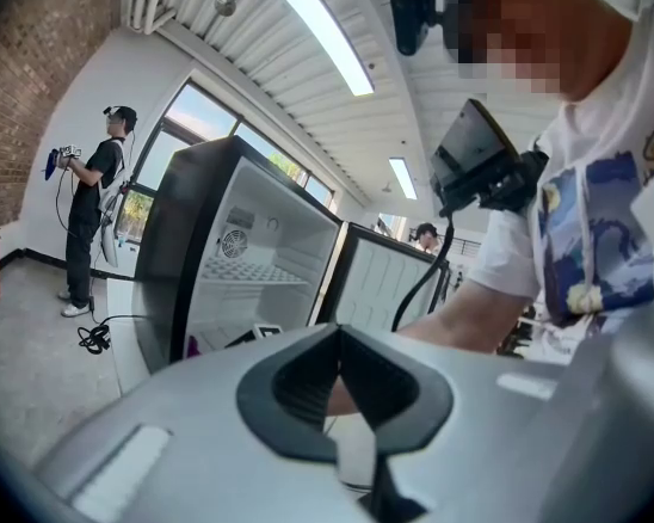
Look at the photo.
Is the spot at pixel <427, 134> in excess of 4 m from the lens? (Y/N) N
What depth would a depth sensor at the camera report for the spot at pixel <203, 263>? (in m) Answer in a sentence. It's 0.21 m away.
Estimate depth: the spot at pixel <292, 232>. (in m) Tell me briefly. About 0.57 m.
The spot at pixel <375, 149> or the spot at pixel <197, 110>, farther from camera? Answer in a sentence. That's the spot at pixel <375, 149>.
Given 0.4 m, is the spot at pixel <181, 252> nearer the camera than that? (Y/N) Y
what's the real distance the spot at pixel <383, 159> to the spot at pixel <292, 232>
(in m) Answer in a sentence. They're about 2.66 m apart.
